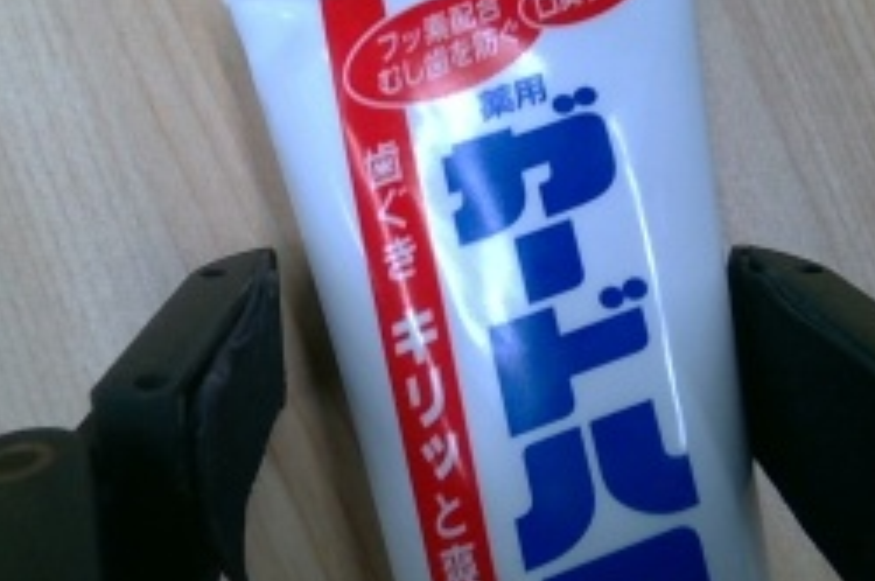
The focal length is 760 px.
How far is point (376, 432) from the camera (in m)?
0.09
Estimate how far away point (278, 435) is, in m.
0.11
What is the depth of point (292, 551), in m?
0.11
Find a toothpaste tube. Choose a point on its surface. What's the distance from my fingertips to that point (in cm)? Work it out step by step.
Where the fingertips would meet: pixel (496, 289), depth ≈ 11.2 cm
Toothpaste tube: pixel (477, 75), depth ≈ 8.9 cm
Forward = object depth - fingertip depth = 8.9 - 11.2 = -2.3 cm
Right of the fingertips ≈ -0.4 cm
Down from the fingertips ≈ -2.6 cm
Distance = sqrt(forward^2 + right^2 + down^2) = sqrt((-2.3)^2 + (-0.4)^2 + (-2.6)^2) = 3.5 cm
